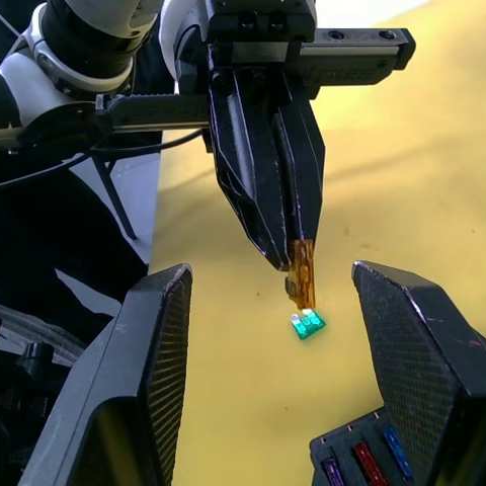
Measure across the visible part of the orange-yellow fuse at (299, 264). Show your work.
True size ≈ 1.9 cm
Opposite edges: (298, 240), (301, 309)
Apparent size = √((301 - 298)² + (309 - 240)²) = 69 px
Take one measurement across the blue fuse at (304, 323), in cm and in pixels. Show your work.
True size ≈ 1.7 cm
Opposite edges: (294, 329), (318, 316)
Apparent size = √((318 - 294)² + (329 - 316)²) = 27 px
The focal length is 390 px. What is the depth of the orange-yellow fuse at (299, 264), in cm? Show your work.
Distance = focal length × true size / apparent size = 390 × 1.9 / 69 = 10.7 cm
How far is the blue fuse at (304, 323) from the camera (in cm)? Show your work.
Distance = focal length × true size / apparent size = 390 × 1.7 / 27 = 24.6 cm
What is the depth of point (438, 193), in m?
0.26
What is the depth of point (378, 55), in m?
0.15
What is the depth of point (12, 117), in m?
0.27
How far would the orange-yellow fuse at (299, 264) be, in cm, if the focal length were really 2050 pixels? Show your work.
Distance = focal length × true size / apparent size = 2050 × 1.9 / 69 = 56.4 cm
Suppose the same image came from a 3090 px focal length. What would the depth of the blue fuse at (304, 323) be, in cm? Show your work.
Distance = focal length × true size / apparent size = 3090 × 1.7 / 27 = 194.6 cm
